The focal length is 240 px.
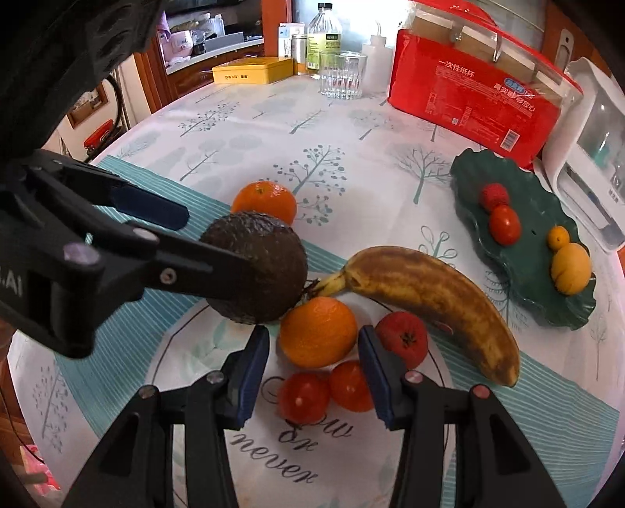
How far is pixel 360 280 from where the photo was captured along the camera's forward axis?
0.449 feet

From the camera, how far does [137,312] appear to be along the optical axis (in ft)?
0.471

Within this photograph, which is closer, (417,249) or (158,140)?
(417,249)

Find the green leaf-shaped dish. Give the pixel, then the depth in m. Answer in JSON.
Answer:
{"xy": [468, 176], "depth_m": 0.203}

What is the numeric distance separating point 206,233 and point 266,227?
0.033 metres

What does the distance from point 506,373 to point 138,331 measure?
253 mm

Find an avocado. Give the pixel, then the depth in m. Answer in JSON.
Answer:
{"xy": [270, 250], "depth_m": 0.109}

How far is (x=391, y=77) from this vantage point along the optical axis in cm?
28.3

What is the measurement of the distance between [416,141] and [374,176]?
11.9 cm

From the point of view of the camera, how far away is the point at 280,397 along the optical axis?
0.358ft

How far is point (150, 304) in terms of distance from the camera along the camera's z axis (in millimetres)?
148

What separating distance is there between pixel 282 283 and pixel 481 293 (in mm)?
117

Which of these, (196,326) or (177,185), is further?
(177,185)

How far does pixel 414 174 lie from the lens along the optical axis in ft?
0.731

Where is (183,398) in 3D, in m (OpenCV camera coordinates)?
(-0.045, 0.045, 0.065)

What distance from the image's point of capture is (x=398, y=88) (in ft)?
0.942

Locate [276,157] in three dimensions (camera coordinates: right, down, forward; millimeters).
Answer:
(-39, -118, 232)

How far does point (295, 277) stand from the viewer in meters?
0.117

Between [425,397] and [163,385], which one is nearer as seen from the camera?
[425,397]
